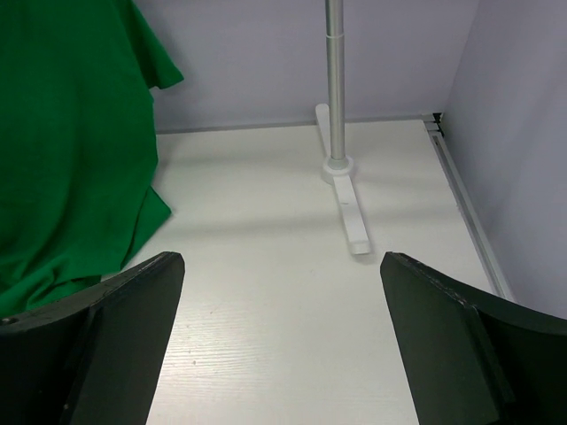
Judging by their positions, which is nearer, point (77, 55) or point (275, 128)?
point (77, 55)

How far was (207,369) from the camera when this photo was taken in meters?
0.44

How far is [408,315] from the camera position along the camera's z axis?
118mm

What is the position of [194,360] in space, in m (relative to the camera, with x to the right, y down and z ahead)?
(-0.110, 0.192, 0.445)

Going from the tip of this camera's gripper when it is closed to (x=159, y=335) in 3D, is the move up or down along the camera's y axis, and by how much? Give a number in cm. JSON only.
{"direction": "down", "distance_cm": 2.4}

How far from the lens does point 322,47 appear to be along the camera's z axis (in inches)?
25.19

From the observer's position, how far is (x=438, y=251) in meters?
0.52

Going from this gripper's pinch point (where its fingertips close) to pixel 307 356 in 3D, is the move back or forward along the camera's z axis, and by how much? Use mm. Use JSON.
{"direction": "forward", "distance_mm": 289}

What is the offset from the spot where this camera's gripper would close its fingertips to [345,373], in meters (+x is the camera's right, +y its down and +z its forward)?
(0.078, 0.176, 0.273)

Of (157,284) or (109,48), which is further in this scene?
(109,48)

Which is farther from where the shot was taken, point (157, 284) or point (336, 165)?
point (336, 165)

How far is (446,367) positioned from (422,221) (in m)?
0.50

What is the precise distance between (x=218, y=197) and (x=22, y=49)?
34.5cm

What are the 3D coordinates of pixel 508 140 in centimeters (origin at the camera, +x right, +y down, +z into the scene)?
(34.2, -10.6, 51.8)

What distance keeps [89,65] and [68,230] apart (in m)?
0.26

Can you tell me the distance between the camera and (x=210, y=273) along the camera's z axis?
525 mm

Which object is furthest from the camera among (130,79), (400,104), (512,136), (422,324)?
(400,104)

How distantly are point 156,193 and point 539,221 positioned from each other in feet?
1.94

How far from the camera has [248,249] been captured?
0.55m

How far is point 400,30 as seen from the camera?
615mm

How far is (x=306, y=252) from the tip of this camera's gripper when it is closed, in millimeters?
389

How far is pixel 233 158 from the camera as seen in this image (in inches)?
27.05

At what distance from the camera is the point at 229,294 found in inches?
19.69

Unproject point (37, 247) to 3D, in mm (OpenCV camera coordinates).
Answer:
(-375, 56, 533)

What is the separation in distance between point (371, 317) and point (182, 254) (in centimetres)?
29.7

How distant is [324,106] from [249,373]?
0.53m

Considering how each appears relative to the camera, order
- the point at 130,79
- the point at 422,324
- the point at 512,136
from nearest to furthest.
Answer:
1. the point at 422,324
2. the point at 512,136
3. the point at 130,79
